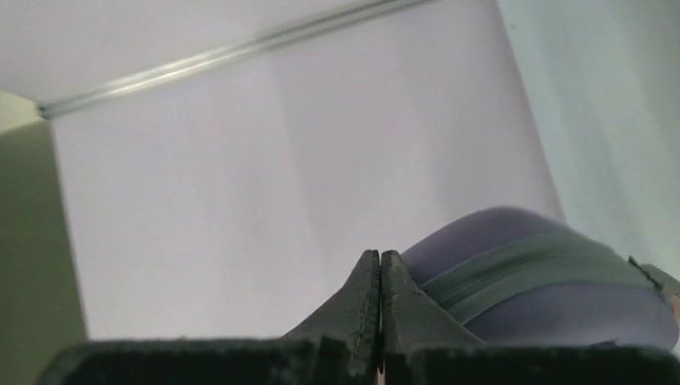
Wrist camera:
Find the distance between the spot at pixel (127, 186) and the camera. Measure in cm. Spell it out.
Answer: ninety-nine centimetres
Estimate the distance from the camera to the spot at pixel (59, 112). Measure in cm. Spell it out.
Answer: one hundred five centimetres
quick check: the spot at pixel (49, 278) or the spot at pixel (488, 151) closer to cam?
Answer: the spot at pixel (488, 151)
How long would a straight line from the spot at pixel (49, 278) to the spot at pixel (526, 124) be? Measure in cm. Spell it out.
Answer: one hundred forty-five centimetres
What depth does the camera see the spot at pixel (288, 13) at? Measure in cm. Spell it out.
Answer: eighty-eight centimetres
